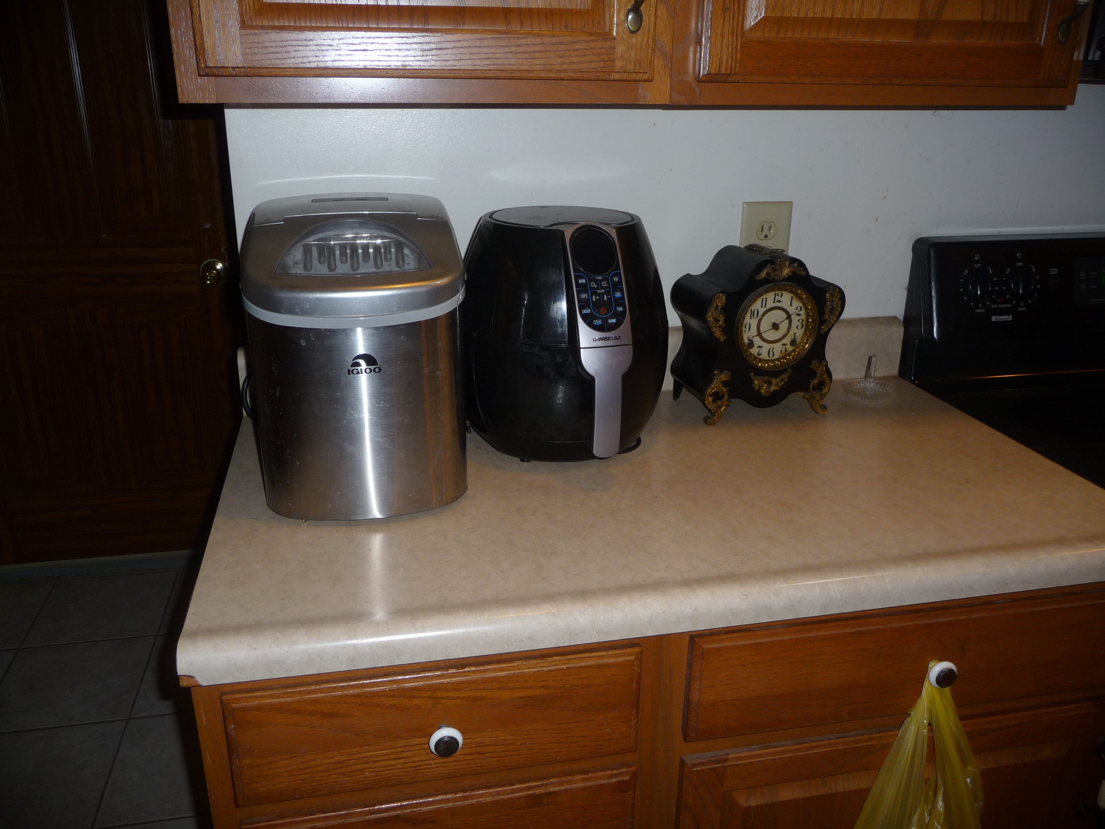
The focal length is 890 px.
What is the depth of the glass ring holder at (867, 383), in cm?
146.8
